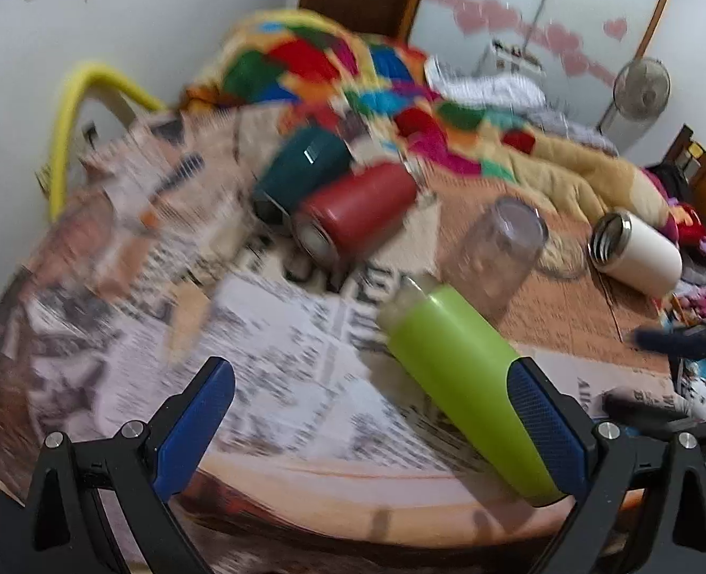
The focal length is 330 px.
The image puts the patchwork blanket at <349, 68> at a depth of 0.666 meters.
The segment joining the red cup at <357, 210> and the patchwork blanket at <349, 68> has a length of 0.627 meters.
Of the lime-green cup at <468, 388> and the red cup at <357, 210>, the one with the larger depth is the red cup.
In this image, the depth of the newspaper-covered tabletop at <274, 393> is roughly 0.208 meters.
The 3D distance between the dark teal cup at <301, 170> and the spot at <165, 190> comes to 0.270 meters.
